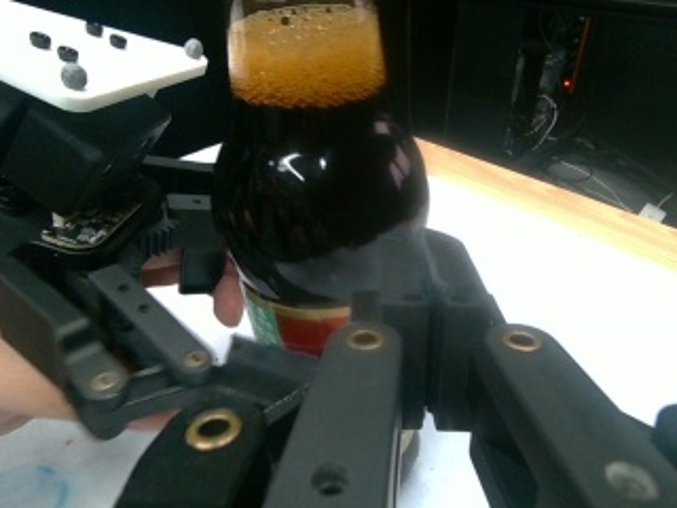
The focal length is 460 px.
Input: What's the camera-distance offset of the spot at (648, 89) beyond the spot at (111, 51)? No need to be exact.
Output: Approx. 131 centimeters.
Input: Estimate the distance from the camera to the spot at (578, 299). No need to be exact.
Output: Approx. 31 centimeters.
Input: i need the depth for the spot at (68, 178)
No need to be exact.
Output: Approx. 14 centimeters.
